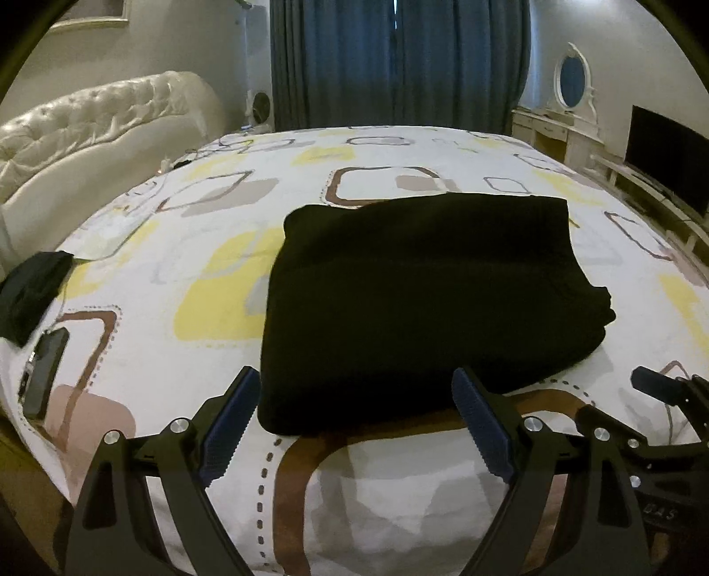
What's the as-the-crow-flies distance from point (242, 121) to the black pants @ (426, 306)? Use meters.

2.715

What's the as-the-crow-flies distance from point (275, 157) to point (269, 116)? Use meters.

2.196

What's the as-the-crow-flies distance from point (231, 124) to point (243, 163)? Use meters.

1.709

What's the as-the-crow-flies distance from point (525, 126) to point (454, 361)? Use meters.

3.159

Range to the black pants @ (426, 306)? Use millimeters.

174

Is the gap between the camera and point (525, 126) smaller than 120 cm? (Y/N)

N

